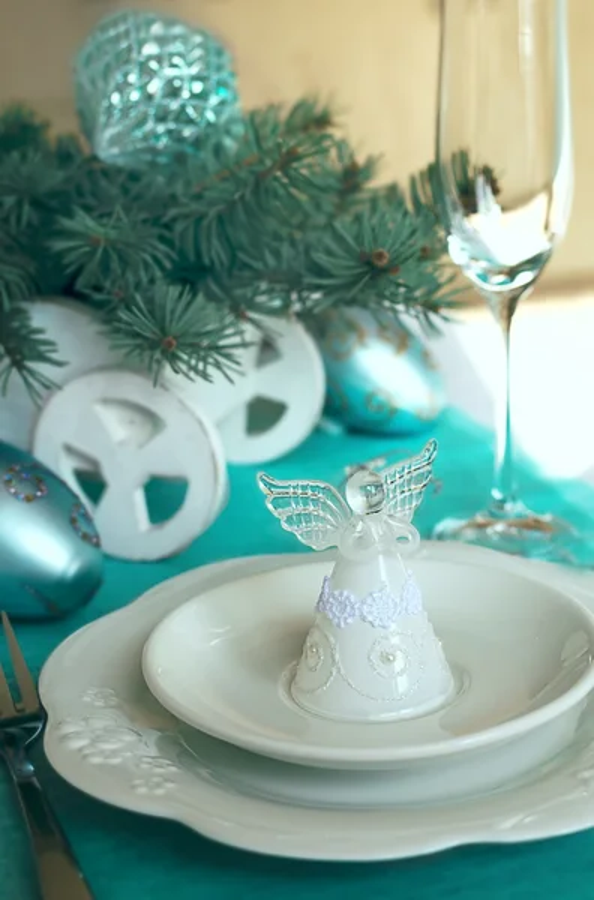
nearer the camera, the lace trim on angel or the glittery ornament at (152,87) - The lace trim on angel.
depth at the glass stem - 80.4cm.
distance from camera to the white ceramic angel figurine - 58.7cm.
3D dist the white ceramic angel figurine at (366,594) to the glittery ornament at (152,87) - 40.3cm.
the glass stem at (504,413) to the lace trim on angel at (371,605) straight line - 23.9cm.
viewer distance to pixel (515,584) - 62.0cm.
pixel (263,305) depth value - 86.1cm.
